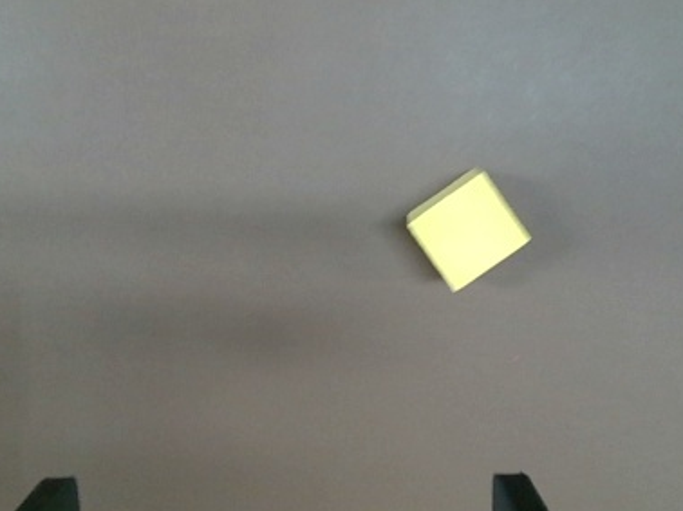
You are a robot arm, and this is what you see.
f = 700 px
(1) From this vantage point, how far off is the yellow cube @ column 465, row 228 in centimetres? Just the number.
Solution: 49.7
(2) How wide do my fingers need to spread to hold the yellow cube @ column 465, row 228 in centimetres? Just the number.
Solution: 6.5
